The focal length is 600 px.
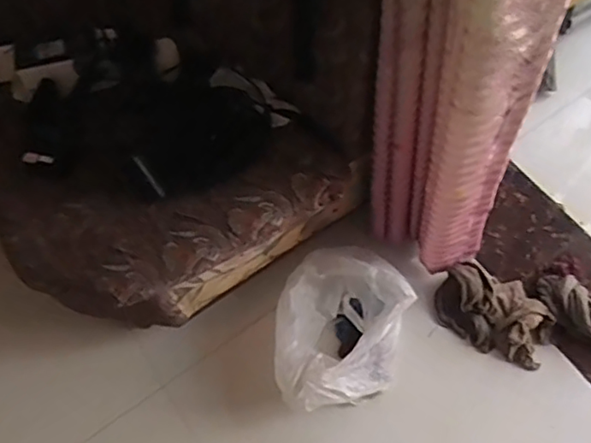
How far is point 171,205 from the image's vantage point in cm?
107.9

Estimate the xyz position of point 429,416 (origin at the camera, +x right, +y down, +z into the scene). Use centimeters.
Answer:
(27.8, 40.3, 122.5)

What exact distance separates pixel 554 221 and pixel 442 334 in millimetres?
420

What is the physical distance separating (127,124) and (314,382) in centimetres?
60.0

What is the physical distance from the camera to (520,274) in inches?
54.48

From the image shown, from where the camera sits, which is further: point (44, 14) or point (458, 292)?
point (458, 292)

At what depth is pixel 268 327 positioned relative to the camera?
1367 millimetres

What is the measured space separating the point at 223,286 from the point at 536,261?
73.5 centimetres

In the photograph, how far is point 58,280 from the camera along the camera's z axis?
104.3 cm

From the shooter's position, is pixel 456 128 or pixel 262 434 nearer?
pixel 456 128

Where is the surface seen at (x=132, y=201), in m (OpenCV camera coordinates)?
(-0.290, -0.036, 1.091)

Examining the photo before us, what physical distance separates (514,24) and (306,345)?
77.6cm

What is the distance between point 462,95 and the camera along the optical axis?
2.730 ft

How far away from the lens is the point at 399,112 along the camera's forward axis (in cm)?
100.8

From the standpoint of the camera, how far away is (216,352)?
1.33 m

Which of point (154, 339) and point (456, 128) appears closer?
point (456, 128)

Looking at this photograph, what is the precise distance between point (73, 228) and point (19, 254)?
0.342 ft

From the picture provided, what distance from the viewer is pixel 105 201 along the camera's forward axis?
1105 mm

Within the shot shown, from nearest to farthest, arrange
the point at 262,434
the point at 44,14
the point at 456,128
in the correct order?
1. the point at 456,128
2. the point at 44,14
3. the point at 262,434

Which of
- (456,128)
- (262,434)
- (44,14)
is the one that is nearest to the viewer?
(456,128)

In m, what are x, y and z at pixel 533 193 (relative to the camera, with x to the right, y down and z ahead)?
(0.598, -0.070, 1.462)

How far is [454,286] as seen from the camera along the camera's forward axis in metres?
1.31

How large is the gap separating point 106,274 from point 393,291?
55.4 centimetres
